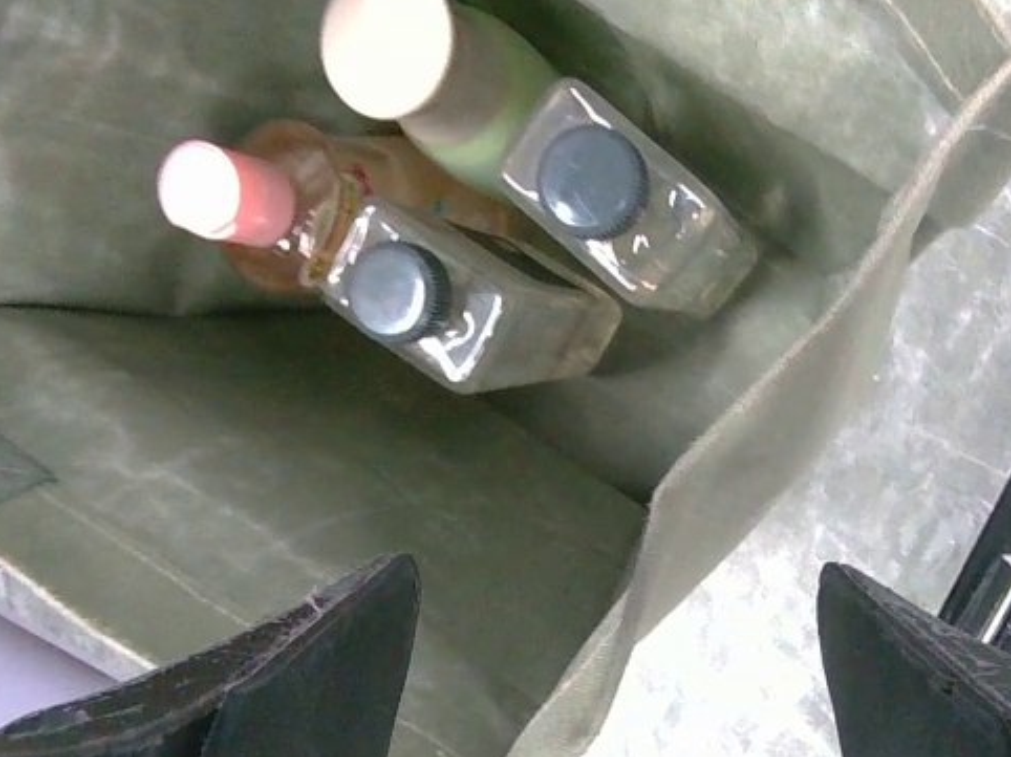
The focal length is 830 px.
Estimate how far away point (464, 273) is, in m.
0.290
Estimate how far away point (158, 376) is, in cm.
28.6
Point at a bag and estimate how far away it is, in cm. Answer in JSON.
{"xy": [175, 472], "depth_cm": 24.6}
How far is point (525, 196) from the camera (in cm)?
28.4
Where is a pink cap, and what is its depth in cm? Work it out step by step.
Pixel: (221, 193)
Opposite edges: (212, 240), (239, 154)
Apparent span = sqrt((239 - 212)**2 + (240 - 154)**2) = 90 px
True span ~ 2.9 cm
Distance from the camera = focal length * true span / apparent span = 830 * 2.9 / 90 = 26.7 cm
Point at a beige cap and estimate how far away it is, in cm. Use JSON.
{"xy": [389, 32], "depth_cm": 26.4}
